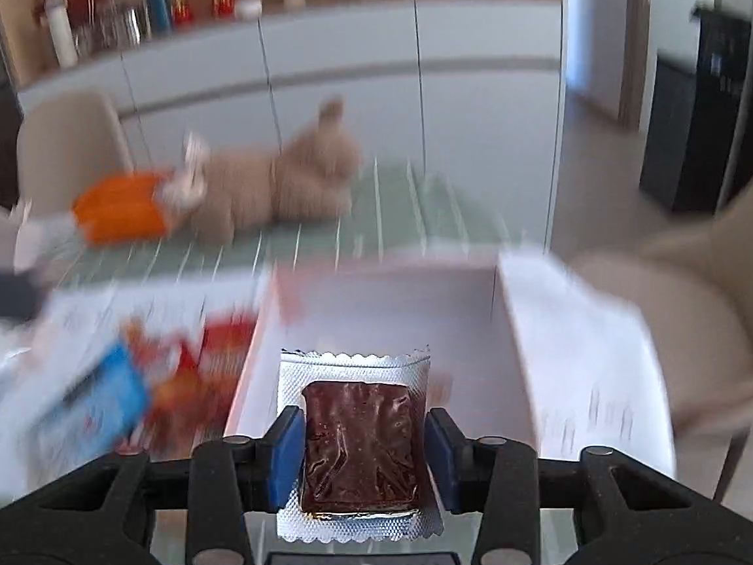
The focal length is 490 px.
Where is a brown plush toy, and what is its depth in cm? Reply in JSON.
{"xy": [278, 183], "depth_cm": 55.8}
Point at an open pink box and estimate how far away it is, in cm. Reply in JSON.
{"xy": [389, 301], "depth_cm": 43.0}
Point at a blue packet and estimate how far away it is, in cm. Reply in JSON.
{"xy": [95, 399], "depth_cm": 36.1}
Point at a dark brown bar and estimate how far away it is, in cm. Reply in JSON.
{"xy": [358, 442], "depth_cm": 13.3}
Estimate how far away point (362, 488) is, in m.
0.128
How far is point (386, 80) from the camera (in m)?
1.250
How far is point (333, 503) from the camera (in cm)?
12.7
